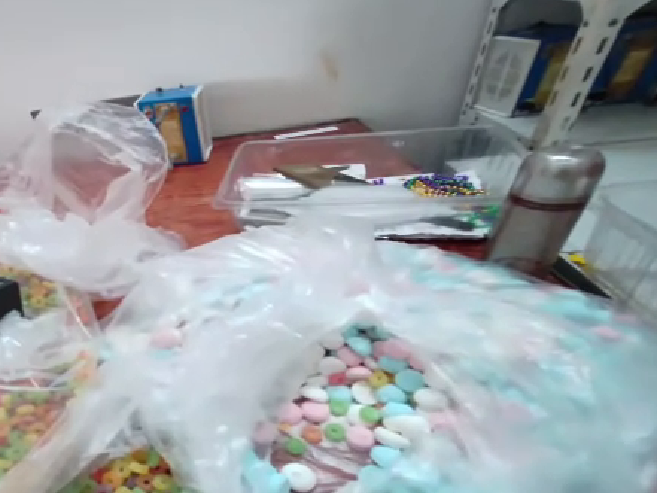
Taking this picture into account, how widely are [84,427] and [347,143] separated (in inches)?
29.61

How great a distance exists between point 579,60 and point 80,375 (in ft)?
3.093

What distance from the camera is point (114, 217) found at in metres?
0.592

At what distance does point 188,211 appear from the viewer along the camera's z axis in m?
0.780

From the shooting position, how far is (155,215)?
30.61 inches

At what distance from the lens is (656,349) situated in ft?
1.712

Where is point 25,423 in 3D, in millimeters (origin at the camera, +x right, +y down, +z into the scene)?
(-241, 197, 327)

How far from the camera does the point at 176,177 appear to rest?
3.012 ft

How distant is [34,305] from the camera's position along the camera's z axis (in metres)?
0.430

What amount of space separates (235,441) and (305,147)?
672 mm

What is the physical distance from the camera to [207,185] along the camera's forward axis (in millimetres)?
878

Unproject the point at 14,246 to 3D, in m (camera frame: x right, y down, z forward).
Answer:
(-0.306, -0.001, 0.402)

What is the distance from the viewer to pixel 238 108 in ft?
3.665

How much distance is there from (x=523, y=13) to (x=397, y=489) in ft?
3.776

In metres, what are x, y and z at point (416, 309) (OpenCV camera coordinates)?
(0.070, 0.073, 0.465)

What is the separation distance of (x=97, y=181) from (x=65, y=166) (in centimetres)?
6.0

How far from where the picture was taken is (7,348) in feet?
1.076
